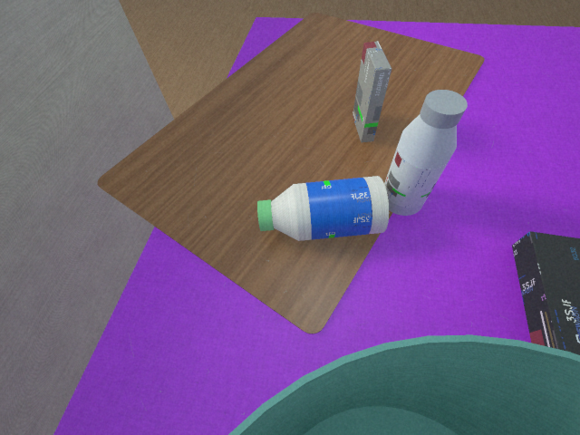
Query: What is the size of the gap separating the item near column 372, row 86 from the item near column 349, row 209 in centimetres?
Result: 9 centimetres
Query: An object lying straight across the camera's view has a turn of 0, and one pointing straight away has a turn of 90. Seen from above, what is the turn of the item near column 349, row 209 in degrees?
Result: 5°
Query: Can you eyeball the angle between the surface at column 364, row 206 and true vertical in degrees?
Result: 56°
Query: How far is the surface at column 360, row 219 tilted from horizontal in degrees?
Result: 59°
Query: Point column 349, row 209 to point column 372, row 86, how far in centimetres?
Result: 14 centimetres
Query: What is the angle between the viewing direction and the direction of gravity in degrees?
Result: 33°
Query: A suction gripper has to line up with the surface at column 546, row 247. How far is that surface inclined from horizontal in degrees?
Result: 0°
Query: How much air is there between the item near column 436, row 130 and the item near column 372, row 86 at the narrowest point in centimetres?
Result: 7 centimetres
